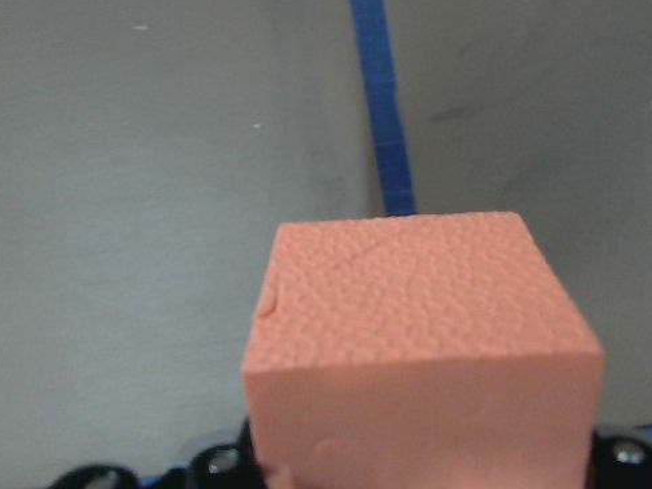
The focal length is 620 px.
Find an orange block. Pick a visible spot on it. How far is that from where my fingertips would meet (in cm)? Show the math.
Where the fingertips would meet: at (405, 393), depth: about 16.0 cm
Orange block: at (423, 355), depth: about 10.1 cm
Ahead = object depth - fingertip depth = 10.1 - 16.0 = -5.9 cm
Right of the fingertips: about -0.2 cm
Down from the fingertips: about -2.8 cm
Distance = sqrt(ahead^2 + right^2 + down^2) = sqrt((-5.9)^2 + (-0.2)^2 + (-2.8)^2) = 6.5 cm
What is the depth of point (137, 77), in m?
0.191
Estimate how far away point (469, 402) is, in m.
0.102
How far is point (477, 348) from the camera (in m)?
0.101
